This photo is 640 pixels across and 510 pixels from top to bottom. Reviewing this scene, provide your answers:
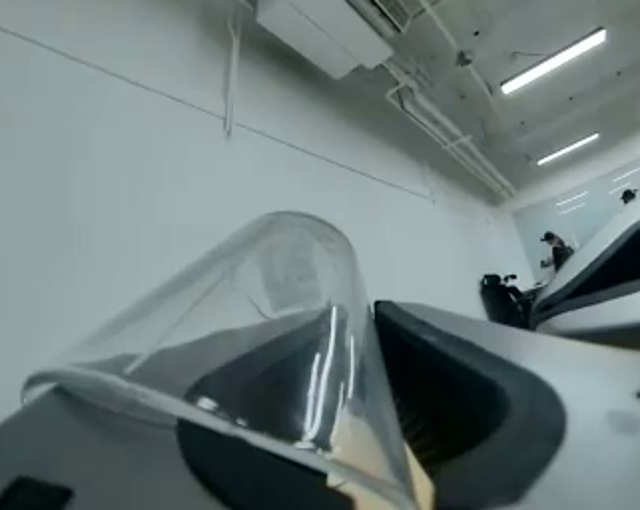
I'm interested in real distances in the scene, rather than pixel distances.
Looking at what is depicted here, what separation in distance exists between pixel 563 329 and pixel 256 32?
223.6 cm

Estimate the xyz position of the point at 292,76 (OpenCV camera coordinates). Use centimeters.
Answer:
(-21.9, -121.4, 183.5)

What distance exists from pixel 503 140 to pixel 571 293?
469.7cm

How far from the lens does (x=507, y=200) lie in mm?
4691

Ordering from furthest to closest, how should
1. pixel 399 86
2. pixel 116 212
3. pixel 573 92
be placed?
pixel 573 92 > pixel 399 86 > pixel 116 212

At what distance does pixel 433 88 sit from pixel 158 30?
251.5 centimetres

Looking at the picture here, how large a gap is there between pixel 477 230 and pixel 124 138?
12.633ft

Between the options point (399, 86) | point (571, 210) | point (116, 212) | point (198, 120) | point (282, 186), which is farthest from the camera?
point (571, 210)

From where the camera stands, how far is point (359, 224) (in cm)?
199.0

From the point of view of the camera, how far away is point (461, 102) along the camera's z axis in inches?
118.67

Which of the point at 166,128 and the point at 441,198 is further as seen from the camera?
the point at 441,198

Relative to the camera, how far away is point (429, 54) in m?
2.338

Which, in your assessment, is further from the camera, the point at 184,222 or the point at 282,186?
the point at 282,186

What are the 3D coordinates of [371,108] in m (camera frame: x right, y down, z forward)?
(0.464, -1.315, 2.475)

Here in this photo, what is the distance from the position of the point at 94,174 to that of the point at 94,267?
0.335 metres

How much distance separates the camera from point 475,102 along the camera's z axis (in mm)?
3017

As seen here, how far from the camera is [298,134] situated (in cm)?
175.9

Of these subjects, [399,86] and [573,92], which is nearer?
[399,86]

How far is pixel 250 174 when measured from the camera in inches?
57.30

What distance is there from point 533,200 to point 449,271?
3208mm

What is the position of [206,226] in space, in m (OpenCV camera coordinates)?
(-0.474, -0.106, 1.245)

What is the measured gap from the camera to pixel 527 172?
4400 millimetres

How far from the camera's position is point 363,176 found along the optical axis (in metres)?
2.149
